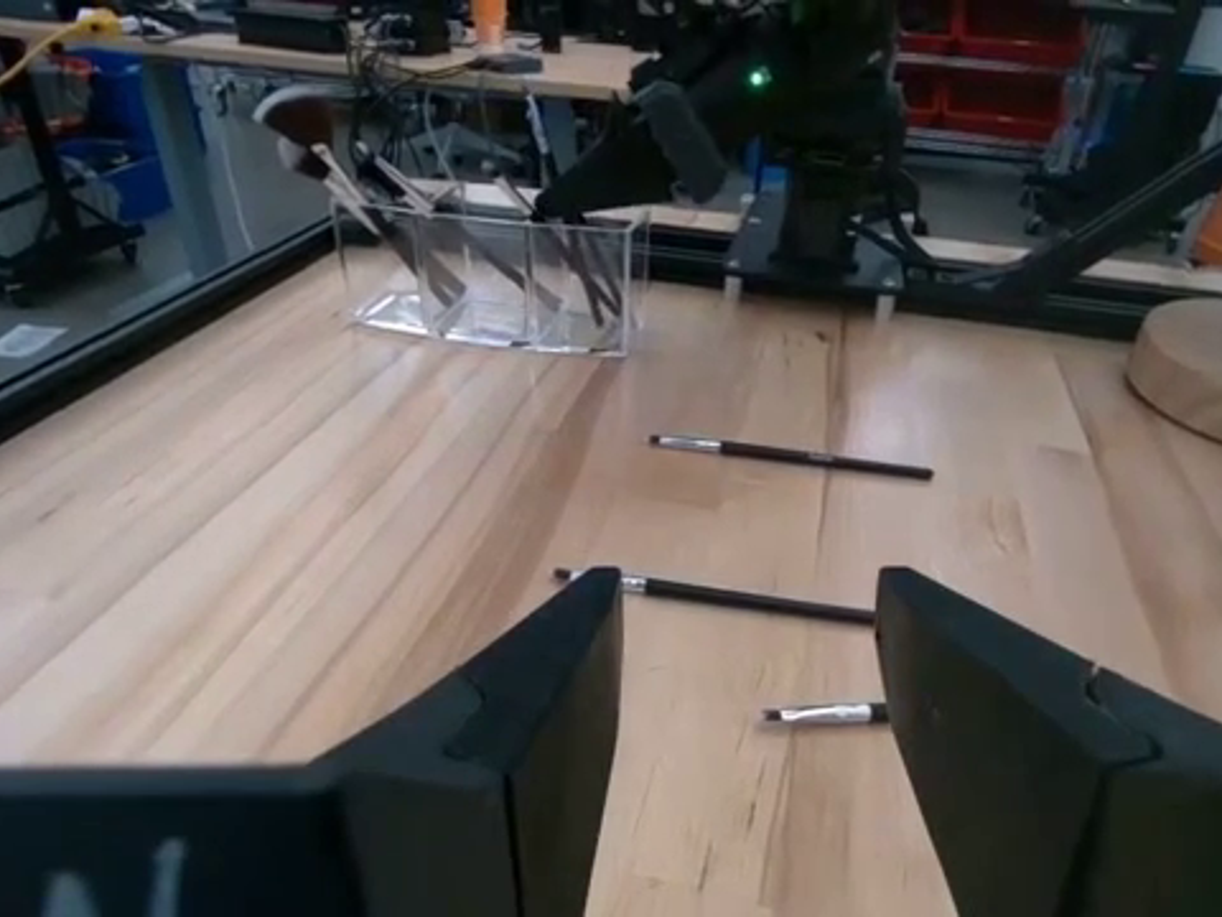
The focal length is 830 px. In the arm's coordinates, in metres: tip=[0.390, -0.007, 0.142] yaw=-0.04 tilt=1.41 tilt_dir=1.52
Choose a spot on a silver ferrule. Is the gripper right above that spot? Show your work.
Silver ferrule: pixel (691, 444)
Spot straight below the gripper: below the picture
Offset right in the picture: about 0.005 m
Offset up in the picture: about 0.287 m
Picture right, in the arm's axes = (cos(yaw), sin(yaw)) = (cos(-0.04), sin(-0.04)) = (0.999, -0.040)
Picture up, in the arm's axes = (-sin(yaw), cos(yaw)) = (0.040, 0.999)
Move = offset right * picture right + offset up * picture up = 0.005 * (0.999, -0.040) + 0.287 * (0.040, 0.999) = (0.016, 0.287) m
Goal = tip + move = (0.390, -0.007) + (0.016, 0.287) = (0.406, 0.280) m
Distance to move = sqrt(0.016^2 + 0.287^2) = 0.287 m
Lined up (within 0.02 m)? 0.287 >= 0.02, so no
